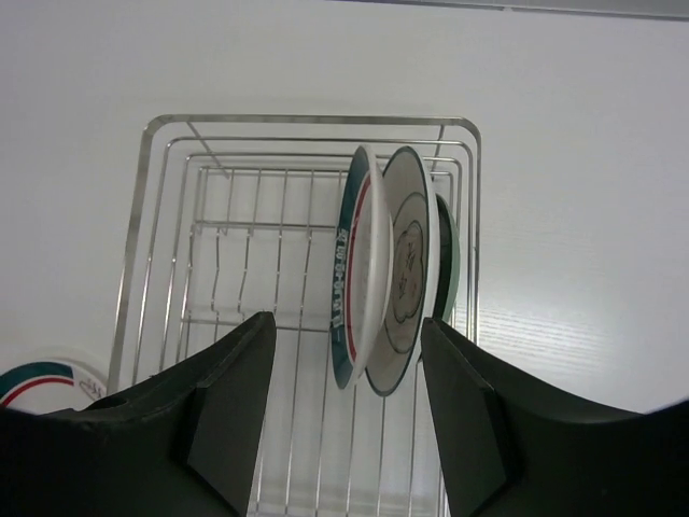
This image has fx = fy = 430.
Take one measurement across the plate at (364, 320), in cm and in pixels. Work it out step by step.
True size ≈ 16.2 cm
Edges: (355, 381), (370, 149)
Apparent size = √((370 − 355)² + (381 − 149)²) = 232 px
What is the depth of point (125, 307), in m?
0.377
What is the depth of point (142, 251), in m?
0.488
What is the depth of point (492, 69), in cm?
47.8
